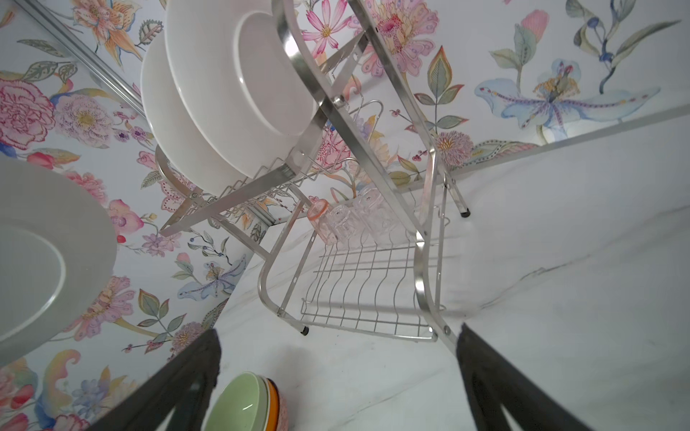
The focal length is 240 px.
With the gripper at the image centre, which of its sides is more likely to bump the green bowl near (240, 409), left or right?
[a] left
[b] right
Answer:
[a]
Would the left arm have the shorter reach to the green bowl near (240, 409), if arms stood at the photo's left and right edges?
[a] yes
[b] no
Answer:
[a]
